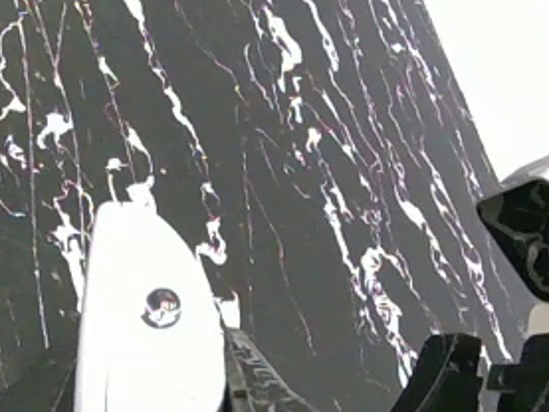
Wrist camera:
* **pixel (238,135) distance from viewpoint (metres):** 0.392
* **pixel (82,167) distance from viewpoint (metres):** 0.297
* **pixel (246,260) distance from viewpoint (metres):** 0.359
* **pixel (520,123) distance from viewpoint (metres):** 0.728
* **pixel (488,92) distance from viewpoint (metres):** 0.725
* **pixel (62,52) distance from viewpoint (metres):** 0.313
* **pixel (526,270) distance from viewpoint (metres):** 0.264
